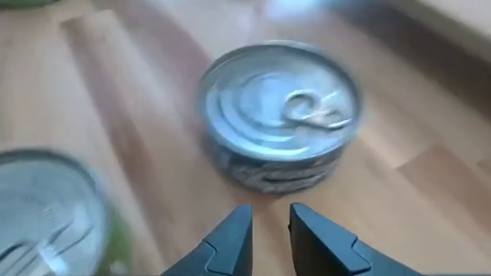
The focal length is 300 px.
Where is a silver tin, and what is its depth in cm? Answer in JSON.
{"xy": [280, 98], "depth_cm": 15.3}
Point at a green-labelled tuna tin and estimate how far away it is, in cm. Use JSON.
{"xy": [37, 228], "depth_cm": 11.2}
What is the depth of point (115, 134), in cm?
17.7
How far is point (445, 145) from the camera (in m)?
0.177
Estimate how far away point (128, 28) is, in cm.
24.0
